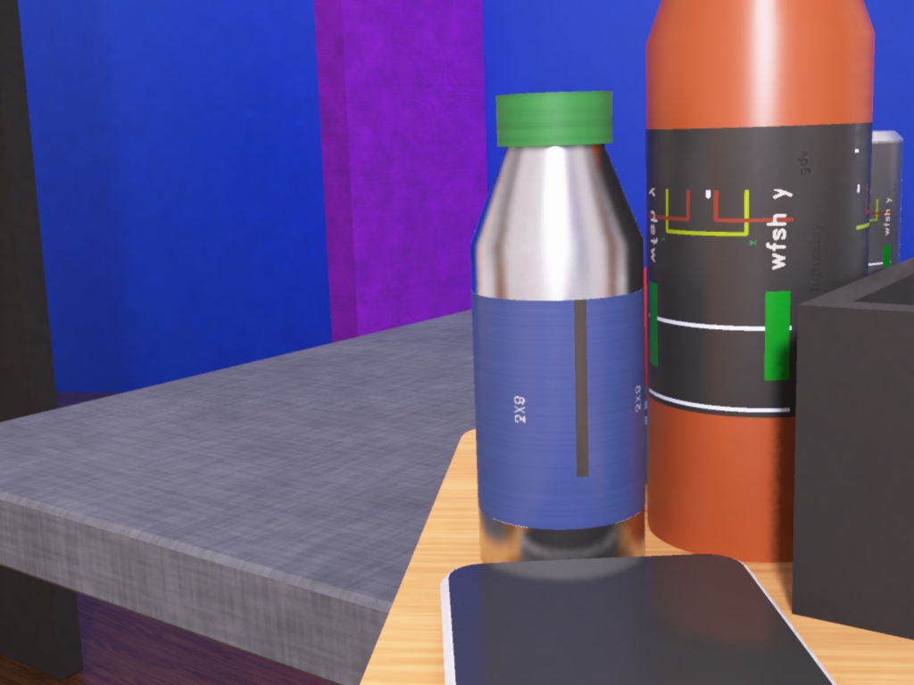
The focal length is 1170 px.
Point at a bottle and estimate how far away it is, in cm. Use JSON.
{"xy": [558, 340], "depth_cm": 29.1}
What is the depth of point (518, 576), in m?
0.288
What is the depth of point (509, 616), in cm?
26.5
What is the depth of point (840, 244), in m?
0.302
